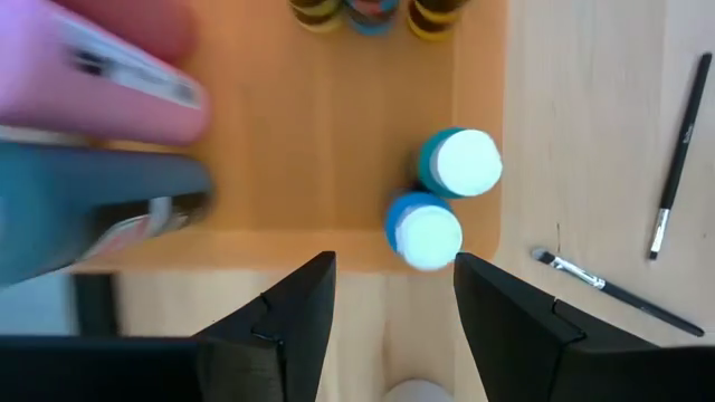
Which way should you move, and how far in each direction, so you point directly at the pink bottle at x=85, y=85?
(A) left by 112 mm and up by 52 mm
(B) left by 112 mm and down by 52 mm
(C) right by 112 mm and up by 52 mm
(D) right by 112 mm and down by 52 mm
(A)
The blue white-capped paint pot at x=422, y=228, relative to the gripper: left side or right side?
(A) left
(B) right
(B)
How far is the blue white-capped paint pot at x=422, y=228 from me, looking through this camera?
(A) 217 mm
(B) 148 mm
(C) 317 mm
(D) 101 mm
(B)
Would the pink bottle at x=85, y=85 remain out ahead of the end effector after it moves 30 mm forward?
(A) No
(B) Yes
(B)
